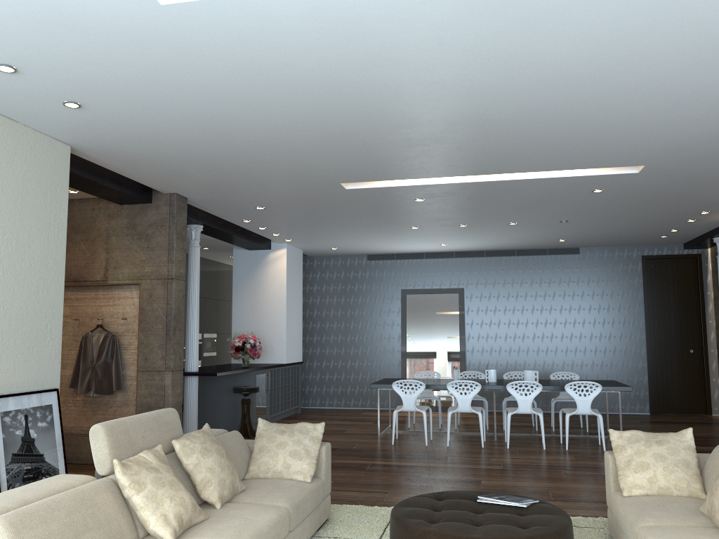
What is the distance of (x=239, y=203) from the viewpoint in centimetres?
752

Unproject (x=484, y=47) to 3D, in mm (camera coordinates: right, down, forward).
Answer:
(700, -1248, 3498)

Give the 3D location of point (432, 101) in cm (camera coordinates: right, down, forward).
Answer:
(50, -116, 430)

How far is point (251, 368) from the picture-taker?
9.10 meters

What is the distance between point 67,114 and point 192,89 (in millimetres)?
1114

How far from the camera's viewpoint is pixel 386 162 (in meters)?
5.80

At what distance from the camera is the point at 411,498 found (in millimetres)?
3958

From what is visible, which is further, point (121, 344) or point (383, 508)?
point (121, 344)

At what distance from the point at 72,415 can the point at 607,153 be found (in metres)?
6.28

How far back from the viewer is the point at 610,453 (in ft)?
13.9

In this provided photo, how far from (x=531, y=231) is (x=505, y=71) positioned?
6.21 metres

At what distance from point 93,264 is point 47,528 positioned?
4.98 m

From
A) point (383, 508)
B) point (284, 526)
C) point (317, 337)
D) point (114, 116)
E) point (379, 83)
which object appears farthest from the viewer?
point (317, 337)

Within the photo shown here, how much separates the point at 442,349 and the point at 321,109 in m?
7.92

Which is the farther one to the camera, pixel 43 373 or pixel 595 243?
pixel 595 243

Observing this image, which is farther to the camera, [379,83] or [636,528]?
[379,83]

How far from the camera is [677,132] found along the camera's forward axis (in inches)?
196

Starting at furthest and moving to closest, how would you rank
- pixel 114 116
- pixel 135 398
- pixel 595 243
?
pixel 595 243, pixel 135 398, pixel 114 116

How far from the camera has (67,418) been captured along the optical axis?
23.2 ft

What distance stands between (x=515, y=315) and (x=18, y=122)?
903 cm

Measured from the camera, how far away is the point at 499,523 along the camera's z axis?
344cm

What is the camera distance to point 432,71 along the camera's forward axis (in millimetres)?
3818

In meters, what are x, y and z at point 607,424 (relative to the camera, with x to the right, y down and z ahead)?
(3.56, 2.22, 8.92)
